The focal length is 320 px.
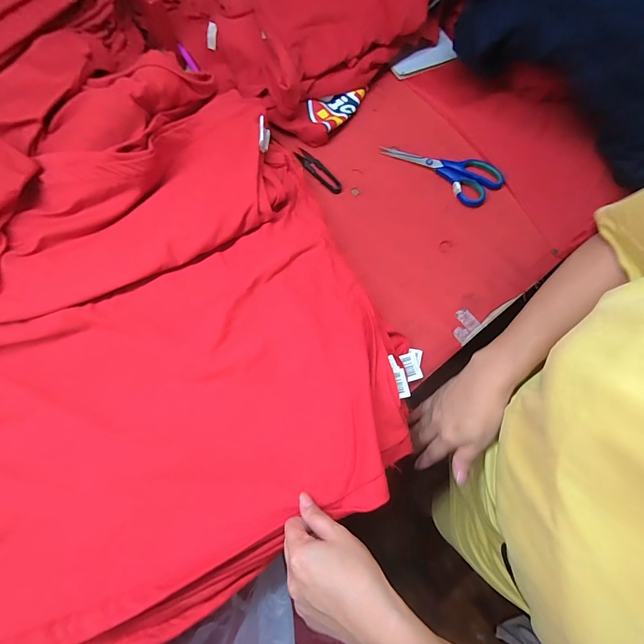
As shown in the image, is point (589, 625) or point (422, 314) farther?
point (422, 314)

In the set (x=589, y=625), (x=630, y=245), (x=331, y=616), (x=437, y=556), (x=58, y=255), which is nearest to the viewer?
(x=589, y=625)

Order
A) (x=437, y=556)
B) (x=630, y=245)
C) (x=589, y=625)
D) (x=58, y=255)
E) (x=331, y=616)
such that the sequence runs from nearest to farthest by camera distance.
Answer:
(x=589, y=625) → (x=331, y=616) → (x=630, y=245) → (x=58, y=255) → (x=437, y=556)

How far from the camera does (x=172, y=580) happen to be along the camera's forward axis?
304 mm

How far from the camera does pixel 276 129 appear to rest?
0.501 m

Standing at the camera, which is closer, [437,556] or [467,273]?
[467,273]

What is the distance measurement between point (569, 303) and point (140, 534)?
498 millimetres

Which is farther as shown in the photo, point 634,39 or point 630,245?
point 634,39

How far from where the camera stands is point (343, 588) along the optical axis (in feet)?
0.831

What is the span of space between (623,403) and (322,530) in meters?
0.254

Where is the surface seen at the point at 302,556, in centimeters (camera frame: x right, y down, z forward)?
(-1.7, 20.1, 27.3)

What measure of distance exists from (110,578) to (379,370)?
0.336 m

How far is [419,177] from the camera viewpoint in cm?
48.1

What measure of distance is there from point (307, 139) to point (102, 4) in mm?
361

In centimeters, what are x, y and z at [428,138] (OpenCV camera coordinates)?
(17.6, -30.3, 52.7)

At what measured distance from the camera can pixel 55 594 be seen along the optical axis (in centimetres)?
29.9

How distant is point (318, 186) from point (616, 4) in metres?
0.451

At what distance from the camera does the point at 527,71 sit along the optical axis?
49.2 centimetres

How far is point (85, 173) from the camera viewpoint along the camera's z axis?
1.269 feet

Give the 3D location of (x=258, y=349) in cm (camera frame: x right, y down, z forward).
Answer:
(-7.7, 3.4, 38.8)

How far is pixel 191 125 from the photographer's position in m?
0.442

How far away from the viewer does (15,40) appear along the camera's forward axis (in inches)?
17.84

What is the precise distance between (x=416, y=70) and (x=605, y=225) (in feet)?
1.389
